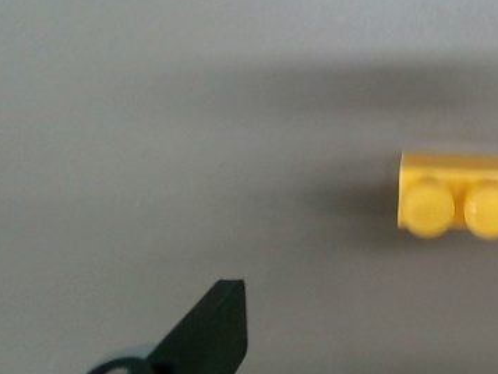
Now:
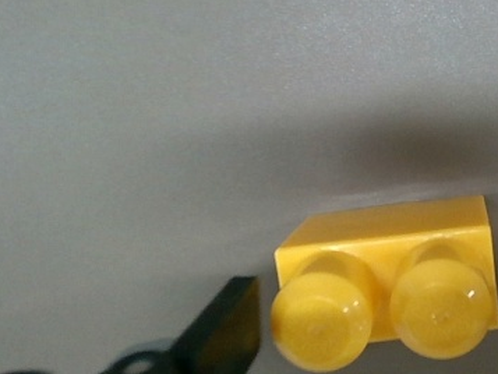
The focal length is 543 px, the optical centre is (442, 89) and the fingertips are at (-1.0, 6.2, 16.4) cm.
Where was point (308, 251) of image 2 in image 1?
[418, 174]
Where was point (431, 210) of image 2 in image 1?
[479, 160]
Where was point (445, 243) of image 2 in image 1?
[491, 180]
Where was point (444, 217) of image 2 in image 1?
[489, 164]
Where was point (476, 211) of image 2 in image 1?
out of view
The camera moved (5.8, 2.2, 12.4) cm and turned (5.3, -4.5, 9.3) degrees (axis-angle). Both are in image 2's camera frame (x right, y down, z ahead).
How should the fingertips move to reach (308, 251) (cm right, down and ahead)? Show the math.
In image 1: (418, 174)
Lens distortion: small
Corrected for the turn = (418, 174) rotated by (-5.3, 4.5, -9.3) degrees = (479, 226)
Disparity in x = 479 − 308 = 171 px
Pixels from centre = 479 − 442 = 37 px
Depth = (focal length × move right − pixels from centre × move ahead) ÷ disparity = (543 × 5.8 − 37 × 12.4) ÷ 171 = (3149.4 − 458.8) ÷ 171 = 2690.6 ÷ 171 = 15.7 cm
Right of the camera = (x − centre x) × depth ÷ focal length = (308 − 442) × 15.7 ÷ 543 = -3.9 cm
Down from the camera = (y − centre y) × depth ÷ focal length = (251 − 89) × 15.7 ÷ 543 = 4.7 cm
Offset = (right, down, depth) − fingertips = (-3.9, 4.7, 15.7) − (-1.0, 6.2, 16.4) = (-2.9, -1.5, -0.7) cm
Would closing now pinch that exact spot? maybe
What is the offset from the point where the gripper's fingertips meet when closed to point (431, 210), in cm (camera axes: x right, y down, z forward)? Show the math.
In image 1: (479, 160)
Lens distortion: small
Corrected for the turn = (479, 160) rotated by (-5.3, 4.5, -9.3) degrees = (538, 202)
Disparity in x = 538 − 431 = 107 px
Pixels from centre = 538 − 442 = 96 px
Depth = (focal length × move right − pixels from centre × move ahead) ÷ disparity = (543 × 5.8 − 96 × 12.4) ÷ 107 = (3149.4 − 1190.4) ÷ 107 = 1959 ÷ 107 = 18.3 cm
Right of the camera = (x − centre x) × depth ÷ focal length = (431 − 442) × 18.3 ÷ 543 = -0.4 cm
Down from the camera = (y − centre y) × depth ÷ focal length = (210 − 89) × 18.3 ÷ 543 = 4.1 cm
Offset = (right, down, depth) − fingertips = (-0.4, 4.1, 18.3) − (-1.0, 6.2, 16.4) = (0.6, -2.1, 1.9) cm
Would closing now pinch that exact spot? no
